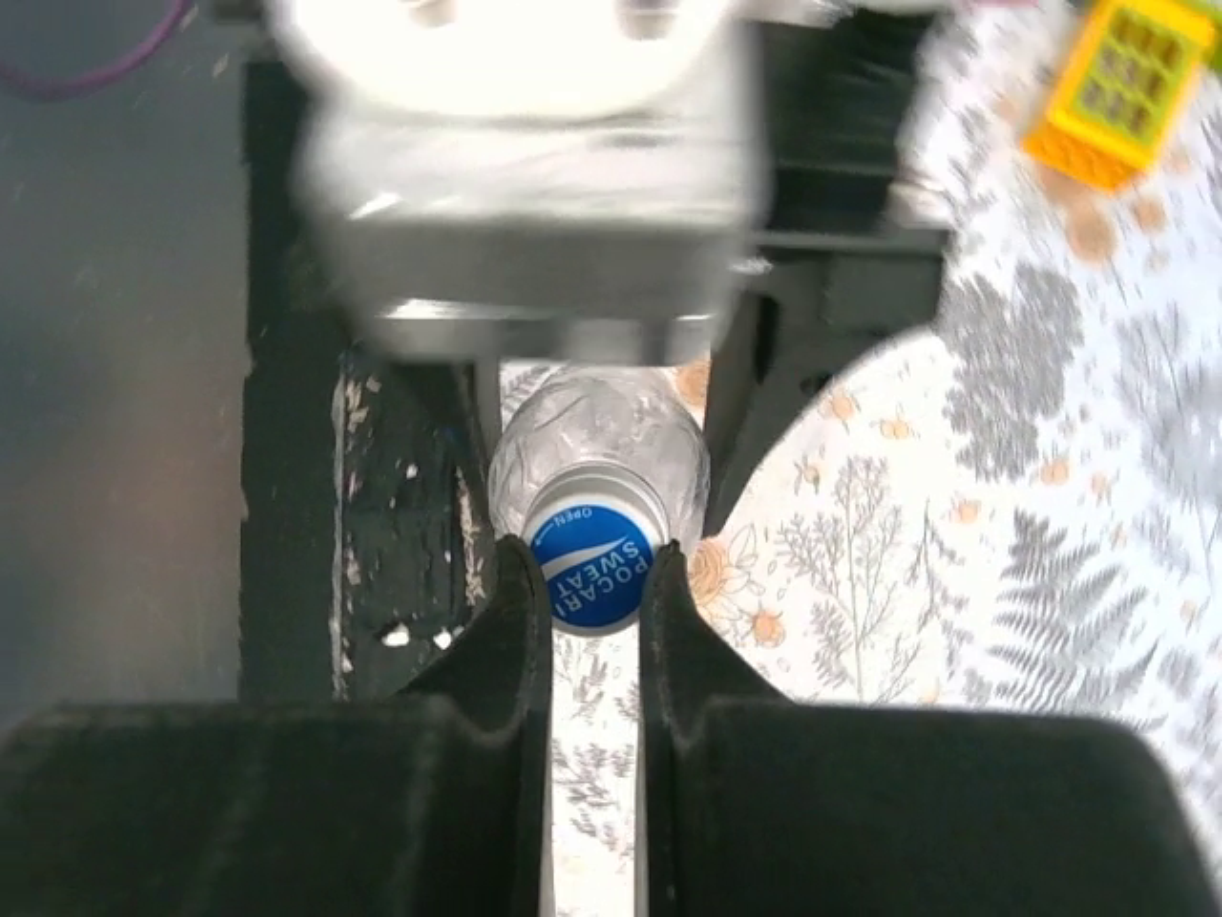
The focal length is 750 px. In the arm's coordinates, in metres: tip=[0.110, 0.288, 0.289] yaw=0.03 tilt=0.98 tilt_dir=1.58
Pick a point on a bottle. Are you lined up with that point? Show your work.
Bottle: at (600, 463)
Where the gripper would land if it went straight down: (597, 551)
Gap right in the image ≈ 0.000 m
Gap up in the image ≈ 0.021 m
Image right, in the arm's axes = (cos(yaw), sin(yaw)) = (cos(0.03), sin(0.03)) = (1.000, 0.030)
Image up, in the arm's axes = (-sin(yaw), cos(yaw)) = (-0.030, 1.000)
Move = gap right * image right + gap up * image up = 0.000 * (1.000, 0.030) + 0.021 * (-0.030, 1.000) = (-0.001, 0.021) m
Goal = tip + move = (0.110, 0.288) + (-0.001, 0.021) = (0.109, 0.309) m
Distance to move = sqrt((-0.001)^2 + 0.021^2) = 0.021 m
Lined up (within 0.02 m)? 0.021 >= 0.02, so no
